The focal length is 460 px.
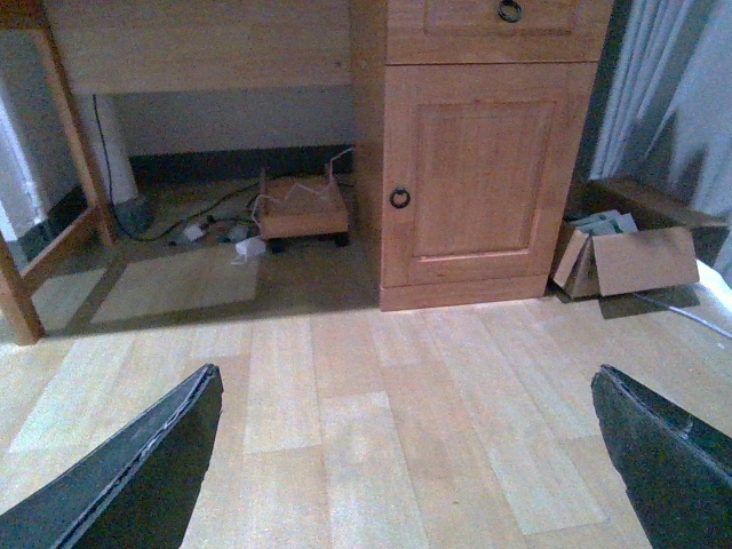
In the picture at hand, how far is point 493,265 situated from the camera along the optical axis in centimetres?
102.5

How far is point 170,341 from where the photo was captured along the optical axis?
982 mm

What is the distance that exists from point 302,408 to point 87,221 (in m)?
0.918

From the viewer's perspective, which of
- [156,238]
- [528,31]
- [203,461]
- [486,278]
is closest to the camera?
[203,461]

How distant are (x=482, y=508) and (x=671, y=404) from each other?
2.113ft

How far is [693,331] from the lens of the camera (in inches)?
37.79

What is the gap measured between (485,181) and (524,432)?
489 millimetres

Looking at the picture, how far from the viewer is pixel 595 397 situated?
0.333 feet

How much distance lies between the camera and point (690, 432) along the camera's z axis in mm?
76

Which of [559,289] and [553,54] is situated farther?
[559,289]

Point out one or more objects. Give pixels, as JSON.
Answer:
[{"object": "cardboard box", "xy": [641, 261]}]

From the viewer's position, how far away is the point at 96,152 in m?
1.244

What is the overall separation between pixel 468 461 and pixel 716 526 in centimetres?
69.3

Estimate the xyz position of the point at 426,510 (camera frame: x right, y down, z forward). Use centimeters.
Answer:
(8.5, 32.7, 64.3)

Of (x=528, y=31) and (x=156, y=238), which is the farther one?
(x=156, y=238)

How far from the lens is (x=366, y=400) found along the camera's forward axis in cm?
82.4

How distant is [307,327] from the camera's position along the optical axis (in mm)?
1010

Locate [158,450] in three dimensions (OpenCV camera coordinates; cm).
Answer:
(-3.5, 2.8, 7.5)
